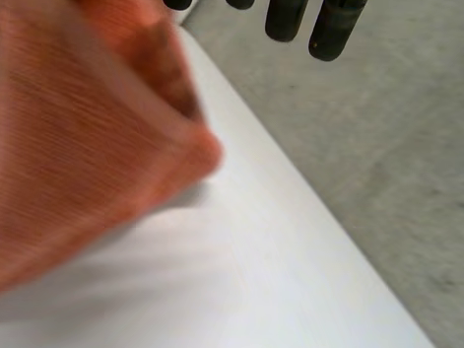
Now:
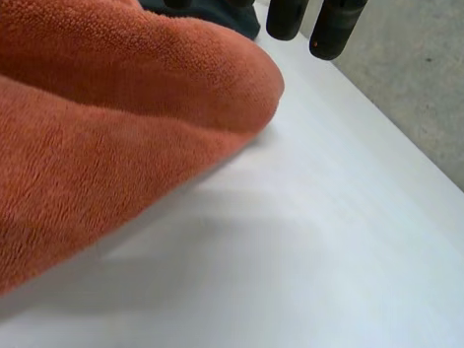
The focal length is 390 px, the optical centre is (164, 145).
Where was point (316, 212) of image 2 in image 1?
[207, 206]
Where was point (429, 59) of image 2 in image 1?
[293, 86]
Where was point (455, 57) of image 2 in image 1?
[309, 87]
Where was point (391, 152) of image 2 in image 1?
[263, 157]
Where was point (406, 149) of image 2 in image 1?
[274, 154]
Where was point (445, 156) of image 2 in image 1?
[300, 159]
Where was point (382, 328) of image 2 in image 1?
[241, 277]
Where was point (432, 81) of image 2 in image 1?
[295, 103]
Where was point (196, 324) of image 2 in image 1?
[136, 278]
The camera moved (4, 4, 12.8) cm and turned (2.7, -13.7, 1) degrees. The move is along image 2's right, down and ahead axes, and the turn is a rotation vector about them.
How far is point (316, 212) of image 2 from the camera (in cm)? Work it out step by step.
Same point in image 1: (207, 206)
Lens distortion: small
Without the rotation = (207, 206) rotated by (-2.7, 13.7, -1) degrees = (308, 228)
Parallax in y = 228 - 212 = 16 px
Pixels from centre = 228 - 145 = 83 px
Depth = (focal length * move down - pixels from centre * move ahead) / parallax = (390 * 4 - 83 * 12.8) / 16 = (1560 - 1062.4) / 16 = 497.6 / 16 = 31.1 cm
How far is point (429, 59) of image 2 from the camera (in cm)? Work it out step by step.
Same point in image 1: (293, 86)
Lens distortion: small
Without the rotation = (293, 86) rotated by (-2.7, 13.7, -1) degrees = (405, 96)
Parallax in y = 96 - 59 = 37 px
Pixels from centre = 96 - 145 = -49 px
Depth = (focal length * move down - pixels from centre * move ahead) / parallax = (390 * 4 - (-49) * 12.8) / 37 = (1560 - (-627.2)) / 37 = 2187.2 / 37 = 59.1 cm
